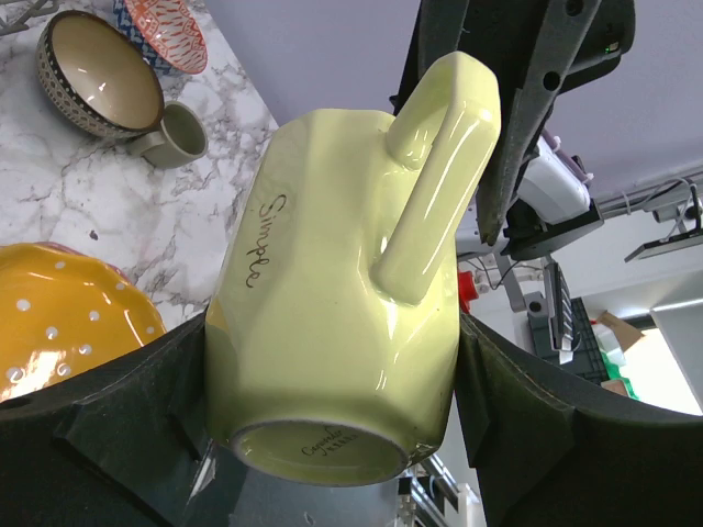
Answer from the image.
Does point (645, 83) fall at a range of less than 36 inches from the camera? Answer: Yes.
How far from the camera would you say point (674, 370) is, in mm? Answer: 2436 millimetres, roughly.
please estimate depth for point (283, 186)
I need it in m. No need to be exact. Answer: Point (283, 186) sits about 0.14 metres away.
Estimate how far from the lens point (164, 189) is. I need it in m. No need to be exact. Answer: Close to 0.49 metres.
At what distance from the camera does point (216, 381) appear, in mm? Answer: 112 millimetres, roughly.
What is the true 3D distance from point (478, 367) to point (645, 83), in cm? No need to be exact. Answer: Just about 80 centimetres.
